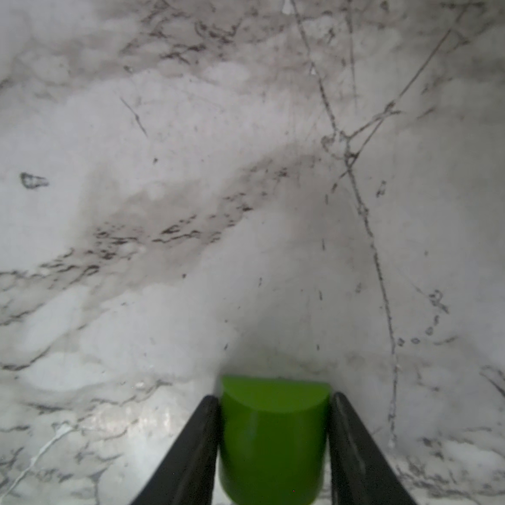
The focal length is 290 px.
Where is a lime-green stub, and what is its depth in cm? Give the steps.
Location: (275, 413)
Opposite edges: (221, 443), (323, 451)
Size in pixels = √((323 - 221)² + (451 - 443)²) = 102 px
Actual size ≈ 3.0 cm
Depth = focal length · actual size / size in pixels = 290 · 3.0 / 102 = 8.5 cm
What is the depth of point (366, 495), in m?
0.061
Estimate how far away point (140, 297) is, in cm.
9.3
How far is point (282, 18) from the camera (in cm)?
8.6
